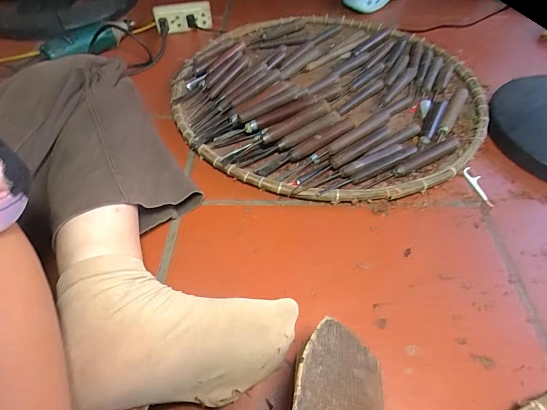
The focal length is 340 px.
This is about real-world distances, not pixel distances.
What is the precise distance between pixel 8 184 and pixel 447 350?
39.2cm

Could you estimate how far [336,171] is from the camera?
19.08 inches

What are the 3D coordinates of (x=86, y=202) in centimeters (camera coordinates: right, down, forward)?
(-18.4, -0.2, 33.2)

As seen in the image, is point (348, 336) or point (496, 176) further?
point (496, 176)

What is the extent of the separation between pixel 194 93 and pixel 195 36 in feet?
0.889

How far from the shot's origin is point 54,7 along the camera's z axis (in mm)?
808

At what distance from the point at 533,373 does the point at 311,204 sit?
29.1 cm

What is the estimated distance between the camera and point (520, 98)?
551mm

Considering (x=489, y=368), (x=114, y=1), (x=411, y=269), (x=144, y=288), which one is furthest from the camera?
(x=114, y=1)

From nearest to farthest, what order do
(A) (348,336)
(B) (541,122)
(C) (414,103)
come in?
(A) (348,336)
(B) (541,122)
(C) (414,103)

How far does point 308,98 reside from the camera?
0.557m

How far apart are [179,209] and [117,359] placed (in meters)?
0.245

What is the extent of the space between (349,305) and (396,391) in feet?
0.299

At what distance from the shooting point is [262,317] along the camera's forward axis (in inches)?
12.68

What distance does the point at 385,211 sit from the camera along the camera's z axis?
452 millimetres

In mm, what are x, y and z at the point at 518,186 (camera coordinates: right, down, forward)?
(344, -27, 478)

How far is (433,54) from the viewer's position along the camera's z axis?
0.678 metres

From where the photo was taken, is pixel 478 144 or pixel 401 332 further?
pixel 478 144

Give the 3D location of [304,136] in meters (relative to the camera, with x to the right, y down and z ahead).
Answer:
(0.046, -0.102, 0.502)

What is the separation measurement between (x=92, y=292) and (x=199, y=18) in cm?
73.5

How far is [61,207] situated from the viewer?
1.086 ft

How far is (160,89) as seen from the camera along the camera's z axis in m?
0.939

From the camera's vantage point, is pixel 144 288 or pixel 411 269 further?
pixel 411 269
